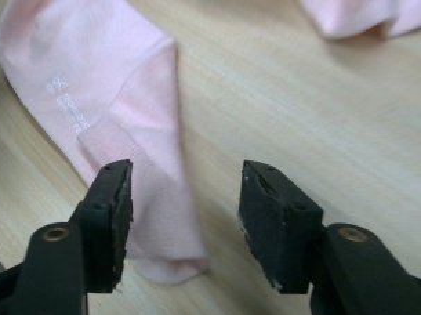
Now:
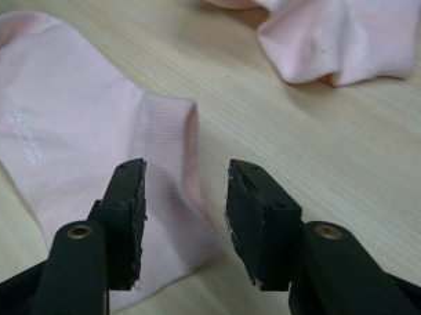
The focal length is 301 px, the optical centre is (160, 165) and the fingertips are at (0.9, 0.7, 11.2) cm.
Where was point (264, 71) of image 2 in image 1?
[300, 27]
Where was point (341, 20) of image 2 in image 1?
out of view
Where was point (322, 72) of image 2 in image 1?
[370, 23]
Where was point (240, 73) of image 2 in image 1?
[274, 33]
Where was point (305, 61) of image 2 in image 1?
[350, 11]
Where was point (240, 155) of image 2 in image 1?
[278, 122]
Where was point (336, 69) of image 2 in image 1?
[387, 17]
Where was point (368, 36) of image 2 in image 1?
out of view
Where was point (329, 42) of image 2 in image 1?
out of view
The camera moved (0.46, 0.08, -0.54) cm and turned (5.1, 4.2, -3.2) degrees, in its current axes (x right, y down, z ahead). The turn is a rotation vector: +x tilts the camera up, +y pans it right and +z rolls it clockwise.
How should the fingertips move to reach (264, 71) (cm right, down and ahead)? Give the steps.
Match in image 1: (300, 27)
Lens distortion: small, but the point shifts too little to triangulate reliably
Depth by eye ≈ 15.5 cm
Right of the camera = (x − centre x) × depth ÷ focal length = (264 − 160) × 15.5 ÷ 301 = 5.4 cm
Down from the camera = (y − centre y) × depth ÷ focal length = (71 − 165) × 15.5 ÷ 301 = -4.8 cm
From the fingertips = (right, down, depth) − fingertips = (5.4, -4.8, 15.5) − (0.9, 0.7, 11.2) = (4.5, -5.5, 4.3) cm
Between the fingers? no
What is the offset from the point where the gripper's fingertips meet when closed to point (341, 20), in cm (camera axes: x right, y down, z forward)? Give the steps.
Match in image 1: out of view, so can't triangulate
Depth by eye ≈ 14.8 cm
Right of the camera = (x − centre x) × depth ÷ focal length = (341 − 160) × 14.8 ÷ 301 = 8.9 cm
Down from the camera = (y − centre y) × depth ÷ focal length = (20 − 165) × 14.8 ÷ 301 = -7.1 cm
From the fingertips = (right, down, depth) − fingertips = (8.9, -7.1, 14.8) − (0.9, 0.7, 11.2) = (8.0, -7.8, 3.6) cm
Between the fingers? no
